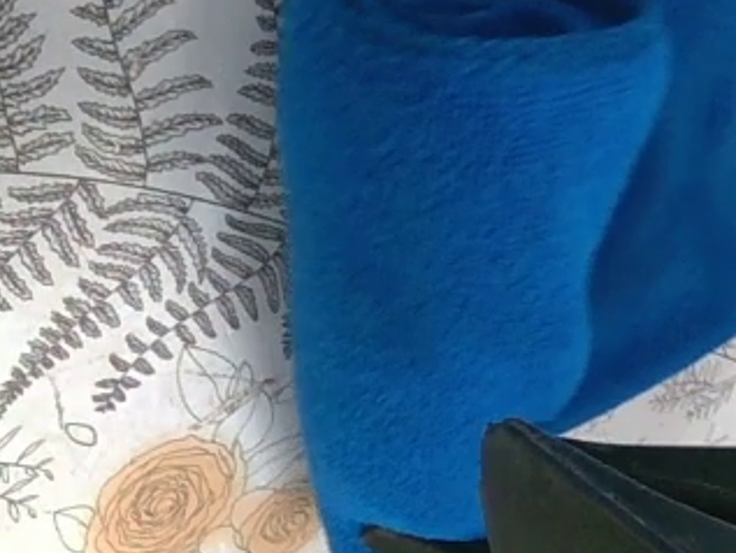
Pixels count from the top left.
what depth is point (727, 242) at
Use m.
0.287 meters
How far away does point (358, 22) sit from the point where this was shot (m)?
0.155 meters
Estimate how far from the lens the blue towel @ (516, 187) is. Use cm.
16.6 centimeters
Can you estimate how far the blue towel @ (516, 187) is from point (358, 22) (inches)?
1.4 inches
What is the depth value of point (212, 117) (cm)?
18.0 centimeters
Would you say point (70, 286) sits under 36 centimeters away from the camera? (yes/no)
yes
